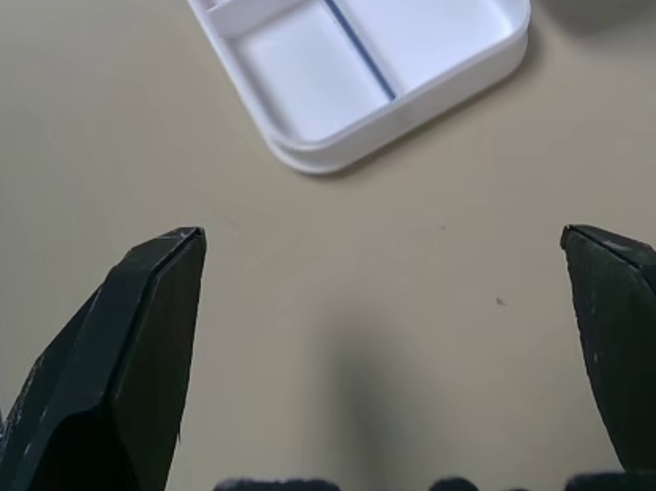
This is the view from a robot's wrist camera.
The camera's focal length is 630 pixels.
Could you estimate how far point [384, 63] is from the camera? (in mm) About 178 mm
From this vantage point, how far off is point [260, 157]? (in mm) About 183 mm
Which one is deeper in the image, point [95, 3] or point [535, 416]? Point [95, 3]
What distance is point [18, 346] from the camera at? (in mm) About 179 mm
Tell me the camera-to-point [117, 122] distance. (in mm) About 197 mm
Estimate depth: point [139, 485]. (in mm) About 86 mm
